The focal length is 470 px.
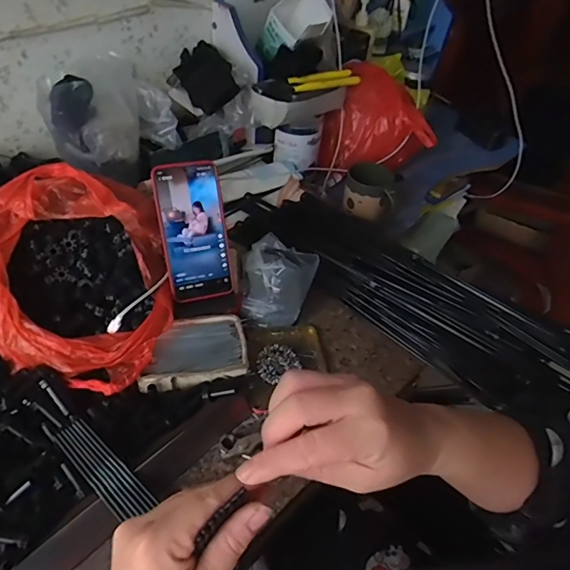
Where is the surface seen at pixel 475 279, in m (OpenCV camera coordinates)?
(0.641, -0.018, 1.572)

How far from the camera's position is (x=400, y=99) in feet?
3.015

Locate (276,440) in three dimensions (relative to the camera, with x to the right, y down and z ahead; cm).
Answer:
(-0.5, 8.8, 26.3)

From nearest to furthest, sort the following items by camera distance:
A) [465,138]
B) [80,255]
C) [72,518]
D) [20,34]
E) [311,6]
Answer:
[72,518] < [80,255] < [20,34] < [311,6] < [465,138]

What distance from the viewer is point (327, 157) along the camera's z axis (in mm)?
944

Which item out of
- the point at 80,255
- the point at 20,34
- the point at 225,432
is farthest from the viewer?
the point at 20,34

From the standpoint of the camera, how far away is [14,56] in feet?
2.205

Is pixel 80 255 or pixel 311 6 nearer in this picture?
pixel 80 255

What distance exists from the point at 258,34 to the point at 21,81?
452mm

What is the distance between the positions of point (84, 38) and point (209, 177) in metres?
0.376

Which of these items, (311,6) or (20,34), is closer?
(20,34)

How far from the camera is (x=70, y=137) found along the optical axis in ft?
2.283

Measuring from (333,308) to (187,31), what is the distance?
22.53 inches

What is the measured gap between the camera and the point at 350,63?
96.5 cm

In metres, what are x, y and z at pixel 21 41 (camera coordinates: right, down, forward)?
(-0.376, -0.349, 0.666)

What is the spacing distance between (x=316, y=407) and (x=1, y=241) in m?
0.471

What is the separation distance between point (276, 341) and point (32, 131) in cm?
52.4

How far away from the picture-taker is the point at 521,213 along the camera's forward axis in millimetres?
1400

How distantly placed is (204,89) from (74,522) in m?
0.666

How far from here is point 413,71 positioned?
1.074 m

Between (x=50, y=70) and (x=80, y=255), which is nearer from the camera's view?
(x=80, y=255)

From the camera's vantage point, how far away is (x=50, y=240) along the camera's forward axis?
23.16 inches

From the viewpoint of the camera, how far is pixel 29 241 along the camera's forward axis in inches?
22.71
